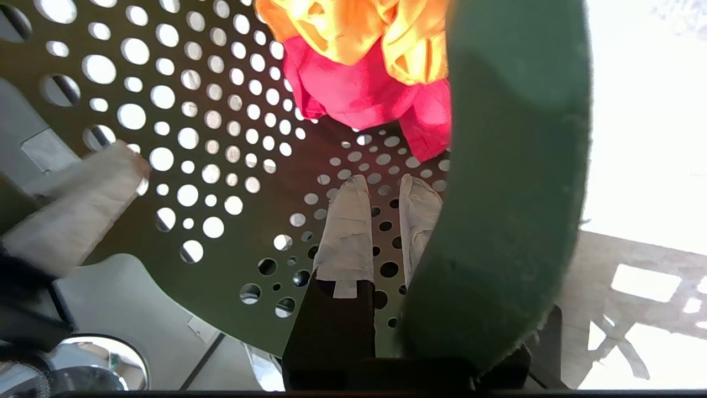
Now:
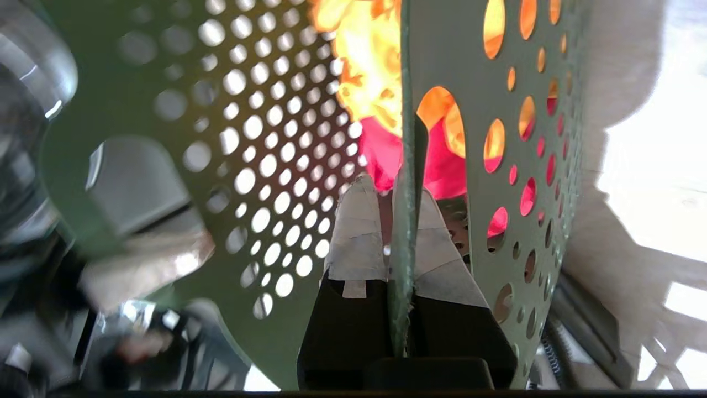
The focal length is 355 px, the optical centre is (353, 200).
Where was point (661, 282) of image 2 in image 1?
[606, 264]
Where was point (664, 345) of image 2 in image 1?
[613, 321]
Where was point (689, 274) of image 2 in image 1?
[636, 256]
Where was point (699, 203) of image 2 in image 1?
[645, 185]
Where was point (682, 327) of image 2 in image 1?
[630, 305]
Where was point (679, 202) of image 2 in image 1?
[622, 184]
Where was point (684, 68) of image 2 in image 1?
[618, 11]
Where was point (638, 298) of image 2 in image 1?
[583, 280]
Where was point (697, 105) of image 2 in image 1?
[638, 63]
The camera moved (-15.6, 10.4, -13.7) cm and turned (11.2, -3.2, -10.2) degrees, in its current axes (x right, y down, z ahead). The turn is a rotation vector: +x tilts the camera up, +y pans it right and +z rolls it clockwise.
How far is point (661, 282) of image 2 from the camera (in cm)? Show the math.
Same point in image 1: (606, 264)
Lens distortion: too large to triangulate
Estimated depth ~ 55.5 cm
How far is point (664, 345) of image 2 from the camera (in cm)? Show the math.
Same point in image 1: (613, 321)
Lens distortion: too large to triangulate
Estimated depth ~ 59.9 cm
